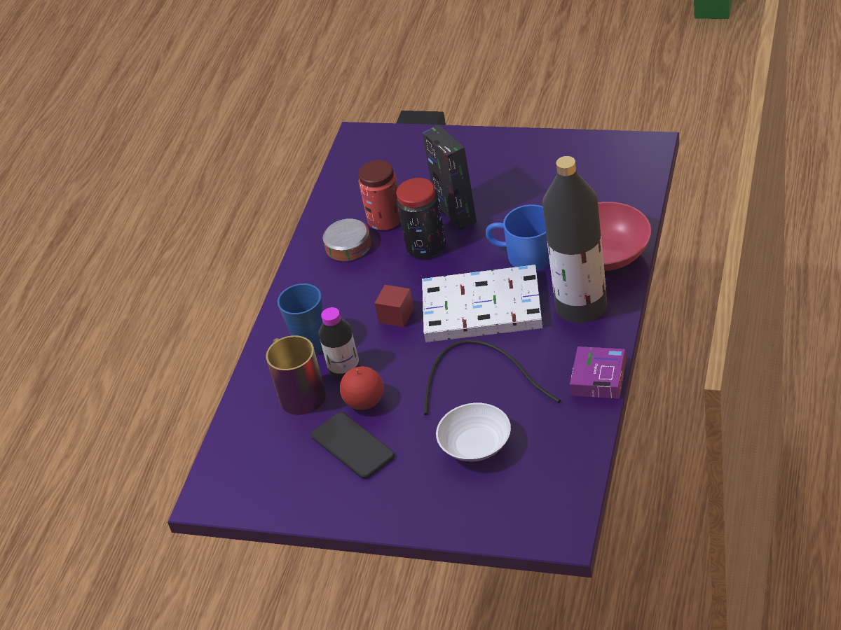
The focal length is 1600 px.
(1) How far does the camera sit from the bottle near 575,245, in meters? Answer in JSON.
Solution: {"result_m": 2.56}
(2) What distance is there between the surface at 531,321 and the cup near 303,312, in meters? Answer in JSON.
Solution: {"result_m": 0.38}
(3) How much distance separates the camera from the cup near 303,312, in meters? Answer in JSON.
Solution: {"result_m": 2.64}
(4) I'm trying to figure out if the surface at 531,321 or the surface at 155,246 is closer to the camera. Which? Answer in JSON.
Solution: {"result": "surface at 531,321"}
